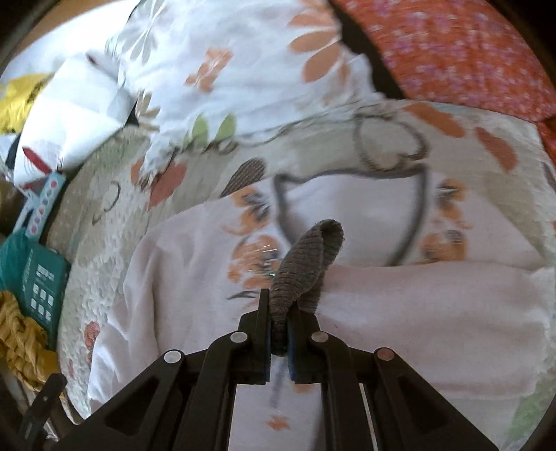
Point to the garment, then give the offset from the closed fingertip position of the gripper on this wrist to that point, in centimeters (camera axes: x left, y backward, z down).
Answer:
(399, 295), offset (-8.3, 0.7, 0.2)

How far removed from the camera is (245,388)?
0.163 m

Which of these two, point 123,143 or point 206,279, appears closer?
point 206,279

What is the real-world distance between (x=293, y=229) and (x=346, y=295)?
10.3 centimetres

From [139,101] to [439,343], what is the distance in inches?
21.22

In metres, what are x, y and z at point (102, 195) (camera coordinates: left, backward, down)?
(0.422, -0.389, -0.105)

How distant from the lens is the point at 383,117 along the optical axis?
242 mm

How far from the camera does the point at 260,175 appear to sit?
0.873ft

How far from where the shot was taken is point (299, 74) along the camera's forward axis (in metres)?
0.216

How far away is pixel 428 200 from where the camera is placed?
0.173 m

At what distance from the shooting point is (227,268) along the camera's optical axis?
22.8 cm

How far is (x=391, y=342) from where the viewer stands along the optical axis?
0.112 m

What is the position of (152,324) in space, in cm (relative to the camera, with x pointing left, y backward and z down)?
(15.6, -22.4, 11.0)

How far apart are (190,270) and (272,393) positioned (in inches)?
6.54

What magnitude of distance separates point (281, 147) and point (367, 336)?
0.811ft

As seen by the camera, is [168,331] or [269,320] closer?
[269,320]

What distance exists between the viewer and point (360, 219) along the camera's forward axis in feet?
0.647

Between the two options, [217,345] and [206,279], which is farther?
[206,279]
